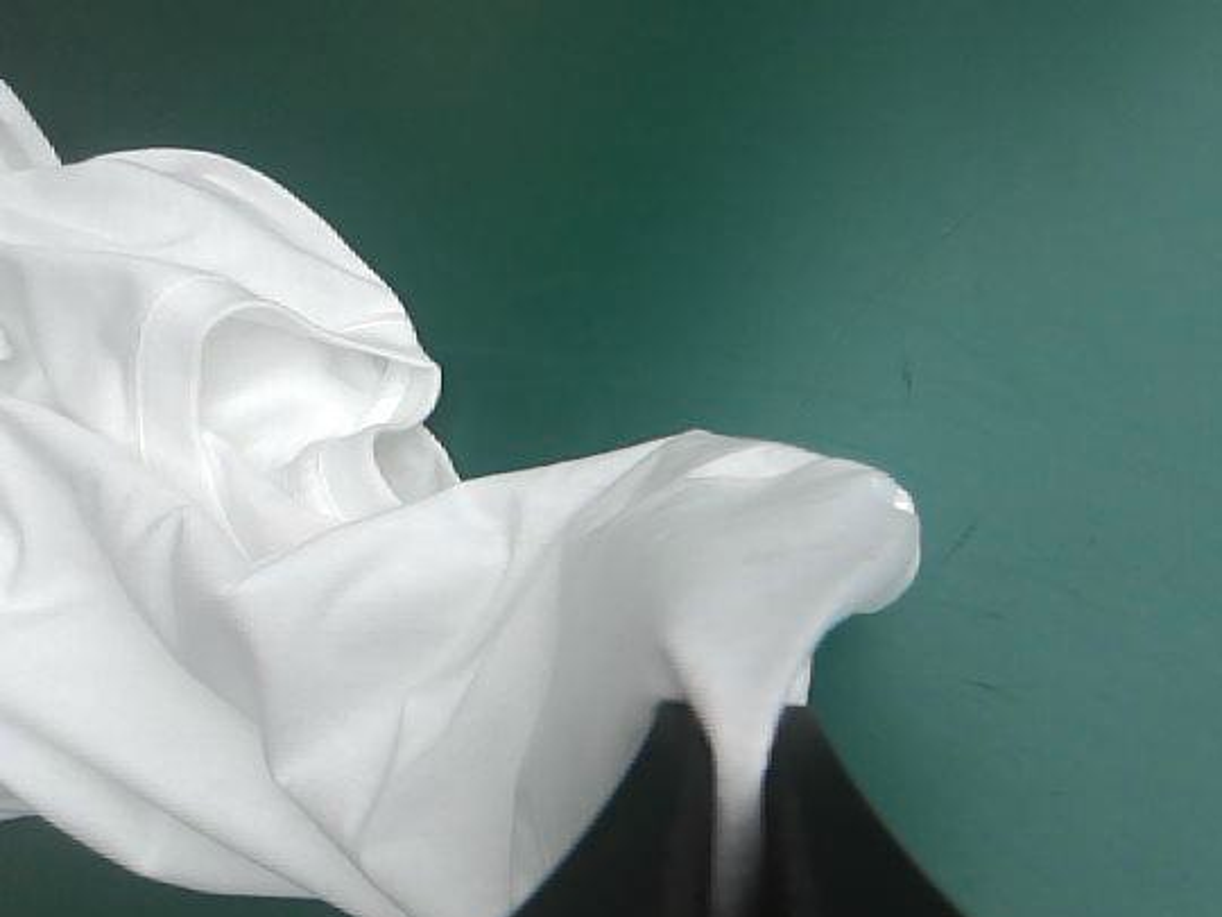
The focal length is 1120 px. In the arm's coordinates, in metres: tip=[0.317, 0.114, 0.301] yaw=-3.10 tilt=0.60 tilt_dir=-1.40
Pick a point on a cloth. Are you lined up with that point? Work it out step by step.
Cloth: pixel (329, 669)
Spot straight below the gripper: (782, 765)
Gap right in the image ≈ -0.106 m
Gap up in the image ≈ 0.021 m
Image right, in the arm's axes = (cos(yaw), sin(yaw)) = (cos(-3.10), sin(-3.10)) = (-0.999, -0.042)
Image up, in the arm's axes = (-sin(yaw), cos(yaw)) = (0.042, -0.999)
Move = gap right * image right + gap up * image up = -0.106 * (-0.999, -0.042) + 0.021 * (0.042, -0.999) = (0.107, -0.017) m
New position = tip + move = (0.317, 0.114) + (0.107, -0.017) = (0.424, 0.097) m
Length of the move = sqrt(0.107^2 + (-0.017)^2) = 0.108 m
Lined up (within 0.02 m)? 0.108 >= 0.02, so no
